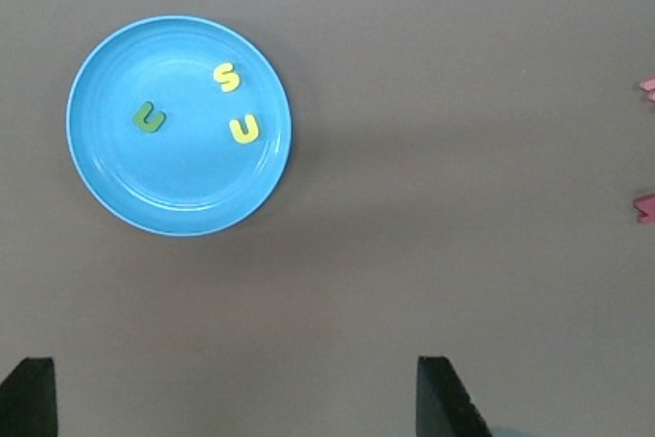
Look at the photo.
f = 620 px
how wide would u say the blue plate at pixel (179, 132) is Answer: 7.7 inches
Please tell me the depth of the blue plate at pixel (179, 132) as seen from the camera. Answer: 21.9 inches
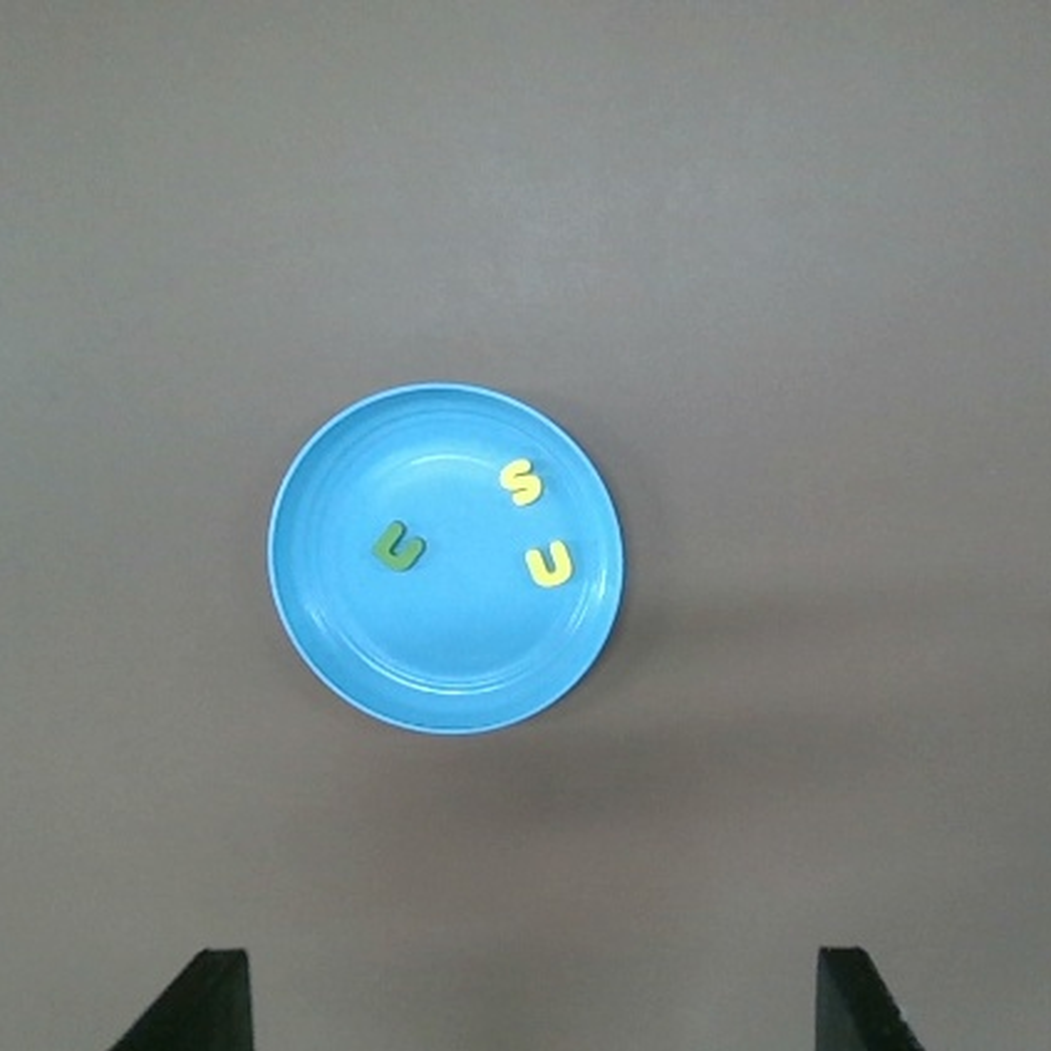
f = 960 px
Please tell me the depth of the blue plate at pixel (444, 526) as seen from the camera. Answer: 21.5 inches
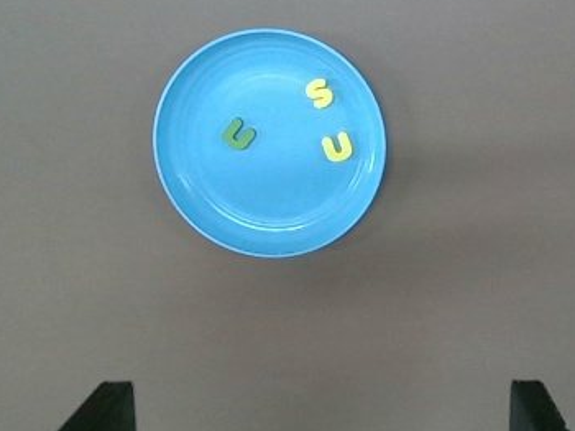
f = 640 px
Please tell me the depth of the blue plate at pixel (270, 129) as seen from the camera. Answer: 21.9 inches
